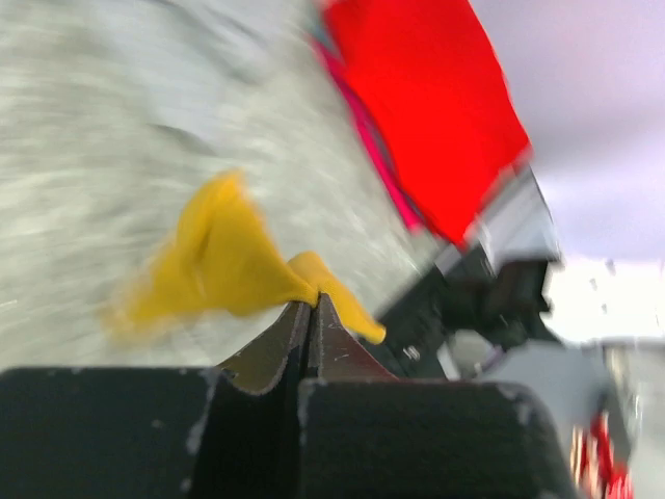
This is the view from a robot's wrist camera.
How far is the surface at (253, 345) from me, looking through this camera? 3.7 in
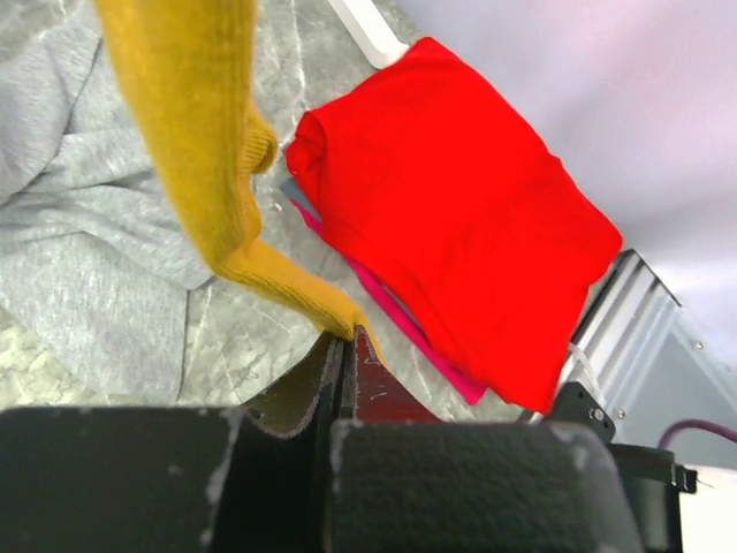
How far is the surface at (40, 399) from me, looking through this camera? 10.8 in
